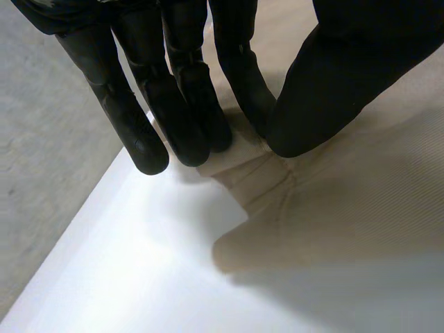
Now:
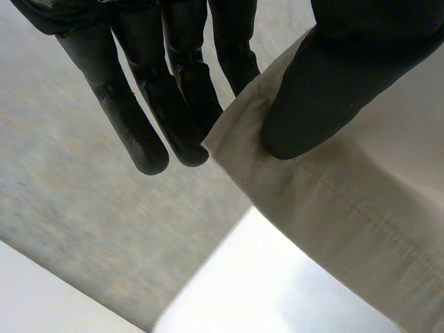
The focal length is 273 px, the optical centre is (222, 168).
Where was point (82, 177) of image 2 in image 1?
out of view
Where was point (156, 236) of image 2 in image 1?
out of view
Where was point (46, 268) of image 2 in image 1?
out of view
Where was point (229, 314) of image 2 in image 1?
out of view
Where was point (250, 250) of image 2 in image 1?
[79, 244]
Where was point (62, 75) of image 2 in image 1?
out of view
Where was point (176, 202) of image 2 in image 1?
out of view
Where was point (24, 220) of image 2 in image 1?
out of view
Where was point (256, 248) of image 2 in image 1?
[87, 238]
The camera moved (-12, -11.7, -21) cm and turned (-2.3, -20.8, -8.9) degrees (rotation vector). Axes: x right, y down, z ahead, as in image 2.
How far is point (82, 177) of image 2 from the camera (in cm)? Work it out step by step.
Same point in image 1: out of view, so can't triangulate
Depth ≈ 63.6 cm
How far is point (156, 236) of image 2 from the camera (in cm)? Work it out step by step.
Same point in image 1: out of view, so can't triangulate
Depth ≈ 69.6 cm
